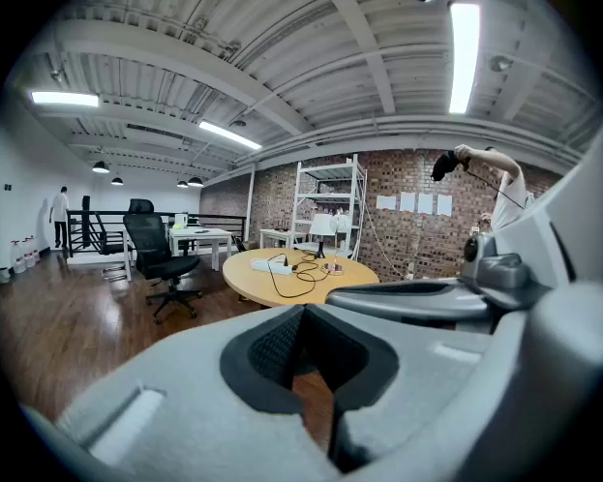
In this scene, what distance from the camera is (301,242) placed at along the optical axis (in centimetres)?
304.2

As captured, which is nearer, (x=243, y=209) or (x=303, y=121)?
(x=303, y=121)

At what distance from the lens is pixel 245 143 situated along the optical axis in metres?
2.31

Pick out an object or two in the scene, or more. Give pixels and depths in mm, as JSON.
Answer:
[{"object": "strip", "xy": [268, 266], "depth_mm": 821}]

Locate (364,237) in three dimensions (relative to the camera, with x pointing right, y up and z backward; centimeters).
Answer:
(107.5, 5.3, -238.4)

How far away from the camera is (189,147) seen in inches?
117.15

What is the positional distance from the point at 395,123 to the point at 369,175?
94.9cm

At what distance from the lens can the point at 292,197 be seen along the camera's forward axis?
3.22m

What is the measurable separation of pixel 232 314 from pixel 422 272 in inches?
105.48

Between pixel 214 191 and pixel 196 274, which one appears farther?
pixel 214 191

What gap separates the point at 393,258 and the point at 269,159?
372.7 cm

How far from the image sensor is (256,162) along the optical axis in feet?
12.67

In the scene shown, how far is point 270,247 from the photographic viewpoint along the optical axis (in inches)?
146.85

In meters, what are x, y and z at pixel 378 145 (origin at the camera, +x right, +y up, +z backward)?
(1.349, 1.661, -2.086)

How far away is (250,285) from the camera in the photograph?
643 millimetres

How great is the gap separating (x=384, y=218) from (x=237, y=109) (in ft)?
10.55

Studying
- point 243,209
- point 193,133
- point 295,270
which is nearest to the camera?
point 295,270

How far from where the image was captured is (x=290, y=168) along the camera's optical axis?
3.21m
